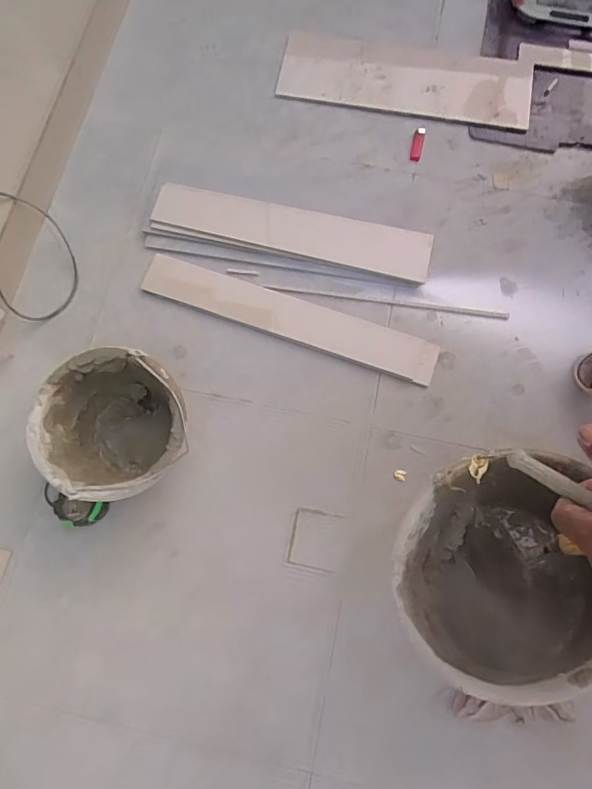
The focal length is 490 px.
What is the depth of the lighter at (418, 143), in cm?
115.2
